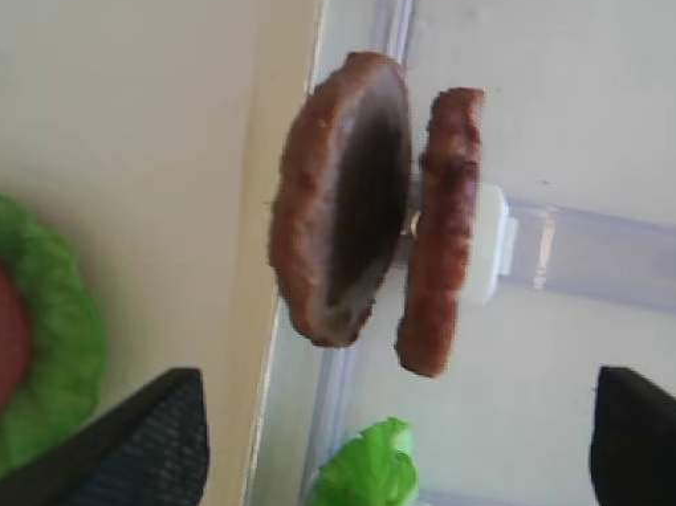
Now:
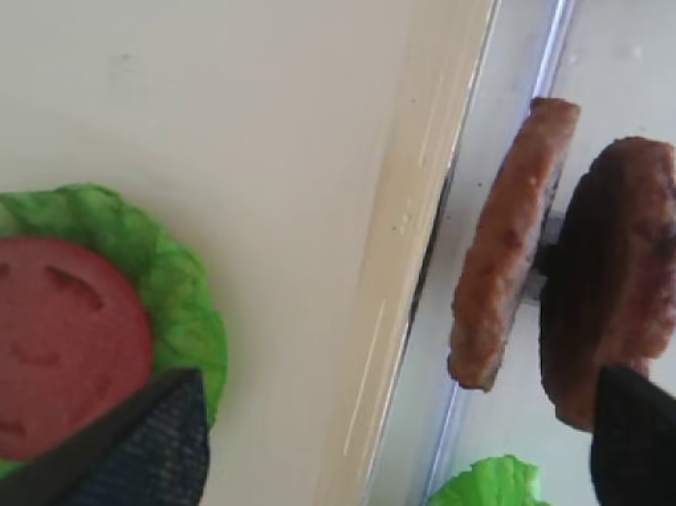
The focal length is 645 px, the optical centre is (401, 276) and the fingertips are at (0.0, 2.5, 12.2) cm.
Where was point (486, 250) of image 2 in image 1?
[286, 195]
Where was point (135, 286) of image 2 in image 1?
[11, 273]
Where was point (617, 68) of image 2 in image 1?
[464, 28]
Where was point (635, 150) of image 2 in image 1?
[444, 97]
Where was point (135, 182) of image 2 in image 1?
[7, 175]
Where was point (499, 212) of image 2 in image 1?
[294, 157]
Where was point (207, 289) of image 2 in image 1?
[78, 272]
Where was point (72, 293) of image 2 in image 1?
out of view
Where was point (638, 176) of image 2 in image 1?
[435, 119]
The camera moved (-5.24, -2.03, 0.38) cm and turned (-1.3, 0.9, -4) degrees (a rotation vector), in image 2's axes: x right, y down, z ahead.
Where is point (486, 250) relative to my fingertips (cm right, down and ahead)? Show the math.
Same point in image 1: (286, 195)
Lens distortion: small
Corrected for the turn = (286, 195) rotated by (1.3, -0.9, 4) degrees = (282, 172)
Disparity in x = 282 − 486 = -204 px
Pixels from centre = 282 − 401 = -119 px
Depth = (focal length × move right − pixels from centre × move ahead) / disparity = (645 × (-5.24) − (-119) × 0.38) / (-204) = (-3379.8 − (-45.22)) / (-204) = -3334.58 / (-204) = 16.3 cm
Right of the camera = (x − centre x) × depth / focal length = (486 − 401) × 16.3 / 645 = 2.1 cm
Down from the camera = (y − centre y) × depth / focal length = (250 − 276) × 16.3 / 645 = -0.7 cm
Offset = (right, down, depth) − fingertips = (2.1, -0.7, 16.3) − (0.0, 2.5, 12.2) = (2.1, -3.2, 4.1) cm
Between the fingers? no
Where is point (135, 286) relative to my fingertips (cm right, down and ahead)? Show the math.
Same point in image 1: (11, 273)
Lens distortion: small
Corrected for the turn = (11, 273) rotated by (1.3, -0.9, 4) degrees = (-2, 230)
Disparity in x = -2 − 135 = -137 px
Pixels from centre = -2 − 401 = -403 px
Depth = (focal length × move right − pixels from centre × move ahead) / disparity = (645 × (-5.24) − (-403) × 0.38) / (-137) = (-3379.8 − (-153.14)) / (-137) = -3226.66 / (-137) = 23.6 cm
Right of the camera = (x − centre x) × depth / focal length = (135 − 401) × 23.6 / 645 = -9.7 cm
Down from the camera = (y − centre y) × depth / focal length = (286 − 276) × 23.6 / 645 = 0.4 cm
Offset = (right, down, depth) − fingertips = (-9.7, 0.4, 23.6) − (0.0, 2.5, 12.2) = (-9.7, -2.1, 11.4) cm
Between the fingers? no
